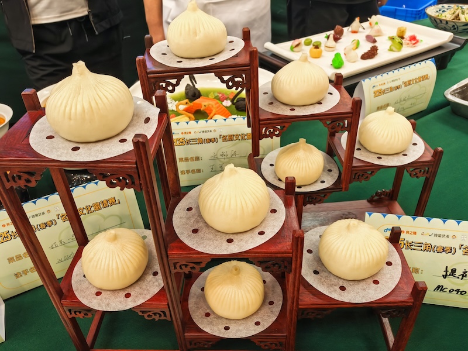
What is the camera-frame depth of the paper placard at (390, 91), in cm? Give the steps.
Opposite edges: (353, 96), (436, 71)
True span across the line of sight ~ 21.1 cm
Span in pixels = sqrt((436 - 353)**2 + (96 - 71)**2) = 87 px
Focal length ~ 370 px
Depth = focal length * true span / span in pixels = 370 * 21.1 / 87 = 89.7 cm
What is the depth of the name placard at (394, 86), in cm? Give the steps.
Opposite edges: (352, 96), (436, 71)
True span across the line of sight ~ 21.2 cm
Span in pixels = sqrt((436 - 352)**2 + (96 - 71)**2) = 88 px
Depth = focal length * true span / span in pixels = 370 * 21.2 / 88 = 89.1 cm
